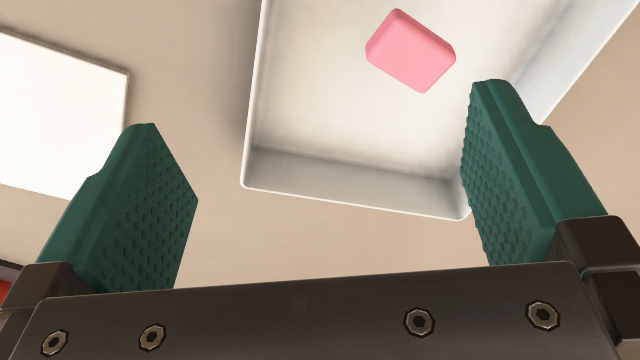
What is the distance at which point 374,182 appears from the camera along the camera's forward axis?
1.190 feet

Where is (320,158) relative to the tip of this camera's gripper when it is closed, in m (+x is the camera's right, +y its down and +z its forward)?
(0.002, -0.010, 0.237)

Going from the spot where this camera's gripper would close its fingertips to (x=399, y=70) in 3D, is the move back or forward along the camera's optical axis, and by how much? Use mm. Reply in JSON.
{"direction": "forward", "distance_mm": 95}

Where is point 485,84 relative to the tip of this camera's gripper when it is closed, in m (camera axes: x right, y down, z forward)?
(0.047, -0.016, -0.022)

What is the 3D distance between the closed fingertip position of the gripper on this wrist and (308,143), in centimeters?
22.9

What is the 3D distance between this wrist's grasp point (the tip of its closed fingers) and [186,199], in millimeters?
49

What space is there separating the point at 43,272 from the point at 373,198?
284mm

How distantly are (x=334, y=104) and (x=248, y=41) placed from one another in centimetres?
8.4

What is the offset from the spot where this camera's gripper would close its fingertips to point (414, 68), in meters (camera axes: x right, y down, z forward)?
(0.055, -0.053, 0.094)

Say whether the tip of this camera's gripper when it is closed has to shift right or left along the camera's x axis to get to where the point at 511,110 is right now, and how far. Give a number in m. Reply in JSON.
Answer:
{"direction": "right", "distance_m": 0.049}

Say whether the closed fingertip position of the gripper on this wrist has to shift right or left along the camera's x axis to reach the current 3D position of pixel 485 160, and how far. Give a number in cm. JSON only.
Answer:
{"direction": "right", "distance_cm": 4.5}

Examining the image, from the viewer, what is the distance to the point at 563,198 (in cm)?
7.9

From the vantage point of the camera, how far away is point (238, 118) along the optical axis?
0.343 m

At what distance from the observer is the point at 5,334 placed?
79 mm

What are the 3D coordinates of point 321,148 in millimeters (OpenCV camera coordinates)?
(1, -29, 363)

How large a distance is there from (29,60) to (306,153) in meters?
0.224

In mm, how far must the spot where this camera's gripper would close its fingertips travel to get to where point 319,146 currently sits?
231

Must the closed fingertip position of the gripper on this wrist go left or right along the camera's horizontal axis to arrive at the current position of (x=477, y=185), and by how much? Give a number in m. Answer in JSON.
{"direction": "right", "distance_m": 0.048}

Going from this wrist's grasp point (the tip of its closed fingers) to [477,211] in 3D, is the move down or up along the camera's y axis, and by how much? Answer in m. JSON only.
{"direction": "down", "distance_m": 0.019}

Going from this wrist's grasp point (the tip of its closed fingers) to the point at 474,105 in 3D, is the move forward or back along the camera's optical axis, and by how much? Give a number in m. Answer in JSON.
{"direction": "back", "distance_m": 0.019}
